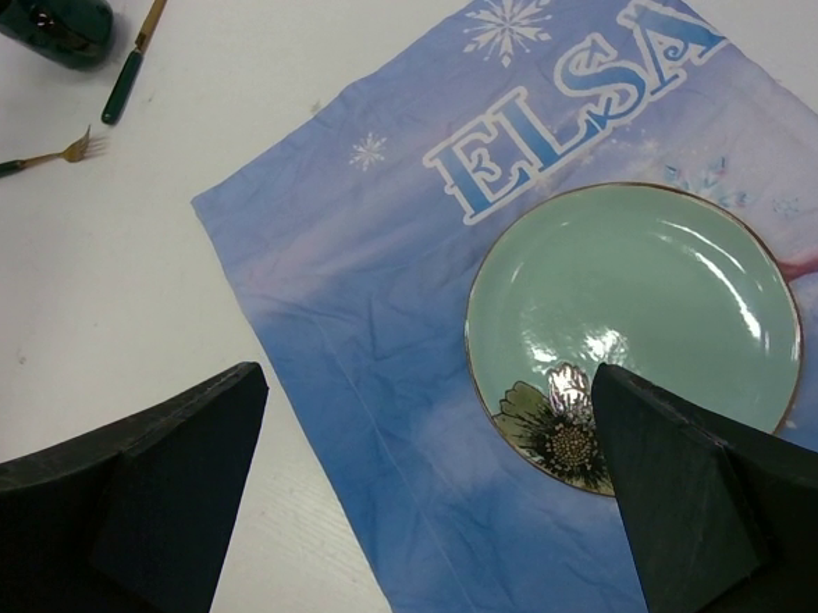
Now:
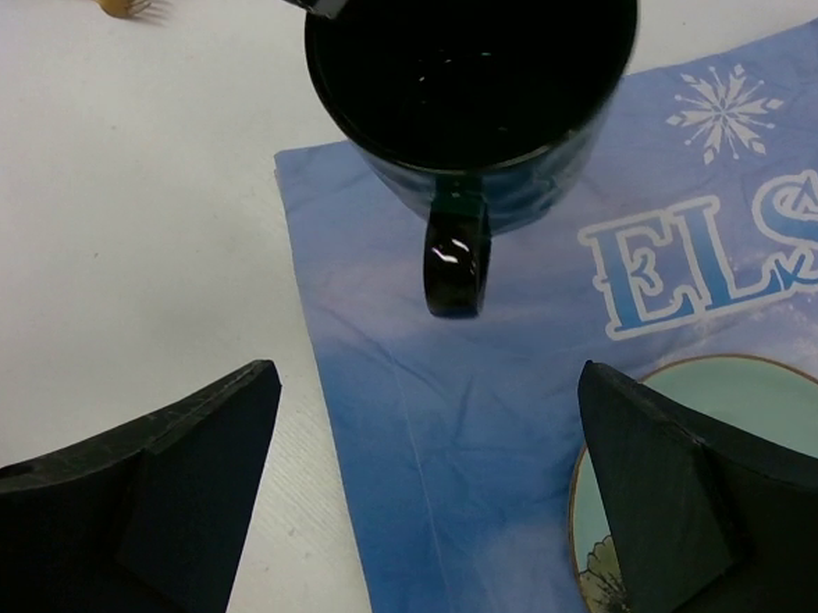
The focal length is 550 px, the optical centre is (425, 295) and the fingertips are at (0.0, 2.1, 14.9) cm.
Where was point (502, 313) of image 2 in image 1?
[381, 243]
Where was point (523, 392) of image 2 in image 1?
[414, 294]
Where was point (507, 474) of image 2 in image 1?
[420, 364]
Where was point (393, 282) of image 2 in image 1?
[296, 256]
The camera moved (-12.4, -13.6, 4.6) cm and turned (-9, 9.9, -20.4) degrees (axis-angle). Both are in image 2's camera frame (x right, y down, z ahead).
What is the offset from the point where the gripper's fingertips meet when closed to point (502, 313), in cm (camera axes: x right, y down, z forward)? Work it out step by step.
Match in image 1: (381, 243)
Lens distortion: small
With the camera's turn undone = (381, 243) rotated by (9, -9.9, 20.4) degrees = (320, 122)
Disparity in y = 122 − 313 = -191 px
Pixels from centre = 122 − 295 = -173 px
Depth = (focal length × move down − pixels from centre × move ahead) ÷ disparity = (550 × (-13.6) − (-173) × 4.6) ÷ (-191) = (-7480 − (-795.8)) ÷ (-191) = -6684.2 ÷ (-191) = 35.0 cm
Right of the camera = (x − centre x) × depth ÷ focal length = (502 − 425) × 35.0 ÷ 550 = 4.9 cm
Down from the camera = (y − centre y) × depth ÷ focal length = (313 − 295) × 35.0 ÷ 550 = 1.1 cm
From the fingertips = (right, down, depth) − fingertips = (4.9, 1.1, 35.0) − (0.0, 2.1, 14.9) = (4.9, -1.0, 20.1) cm
Between the fingers? no
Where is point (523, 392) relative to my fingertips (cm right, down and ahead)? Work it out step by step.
Match in image 1: (414, 294)
Lens distortion: small
With the camera's turn undone = (414, 294) rotated by (9, -9.9, 20.4) degrees = (335, 187)
Disparity in y = 187 − 392 = -205 px
Pixels from centre = 187 − 295 = -108 px
Depth = (focal length × move down − pixels from centre × move ahead) ÷ disparity = (550 × (-13.6) − (-108) × 4.6) ÷ (-205) = (-7480 − (-496.8)) ÷ (-205) = -6983.2 ÷ (-205) = 34.1 cm
Right of the camera = (x − centre x) × depth ÷ focal length = (523 − 425) × 34.1 ÷ 550 = 6.1 cm
Down from the camera = (y − centre y) × depth ÷ focal length = (392 − 295) × 34.1 ÷ 550 = 6.0 cm
From the fingertips = (right, down, depth) − fingertips = (6.1, 6.0, 34.1) − (0.0, 2.1, 14.9) = (6.1, 3.9, 19.2) cm
Between the fingers? no
